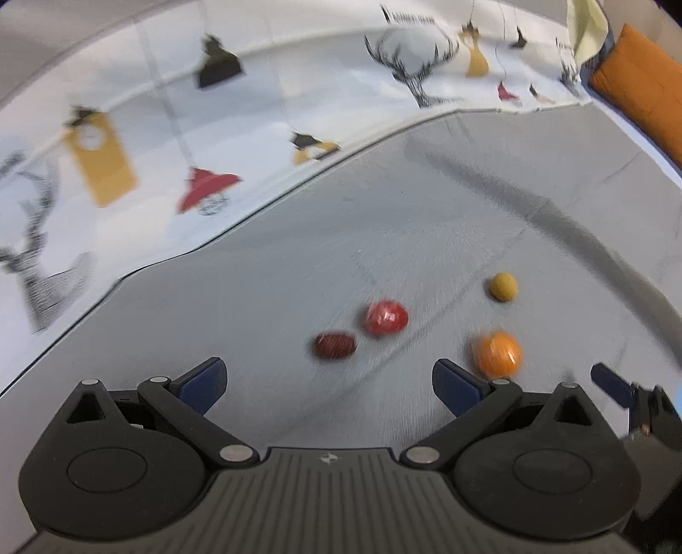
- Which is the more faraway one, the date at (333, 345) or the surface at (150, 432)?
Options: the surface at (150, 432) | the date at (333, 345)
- the date at (333, 345)
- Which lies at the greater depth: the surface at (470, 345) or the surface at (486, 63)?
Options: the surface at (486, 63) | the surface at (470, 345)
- the surface at (486, 63)
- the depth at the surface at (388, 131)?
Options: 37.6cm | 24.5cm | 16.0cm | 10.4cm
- 37.6cm
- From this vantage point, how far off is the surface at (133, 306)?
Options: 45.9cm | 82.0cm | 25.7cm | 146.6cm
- 25.7cm
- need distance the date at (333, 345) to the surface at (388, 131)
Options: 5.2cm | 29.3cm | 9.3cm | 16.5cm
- 29.3cm
